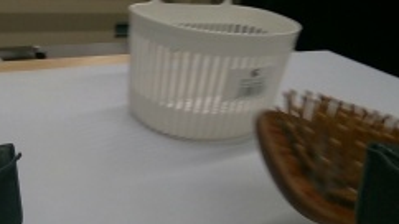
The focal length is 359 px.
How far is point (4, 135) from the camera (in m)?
0.302
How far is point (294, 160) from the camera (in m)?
0.179
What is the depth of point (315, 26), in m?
1.556
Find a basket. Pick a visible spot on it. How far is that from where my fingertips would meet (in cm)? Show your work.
Where the fingertips would meet: pixel (181, 159), depth: about 11.4 cm
Basket: pixel (208, 70), depth: about 28.7 cm
Forward = object depth - fingertip depth = 28.7 - 11.4 = 17.3 cm
Right of the fingertips: about 3.7 cm
Down from the fingertips: about -6.0 cm
Distance = sqrt(forward^2 + right^2 + down^2) = sqrt(17.3^2 + 3.7^2 + (-6.0)^2) = 18.7 cm
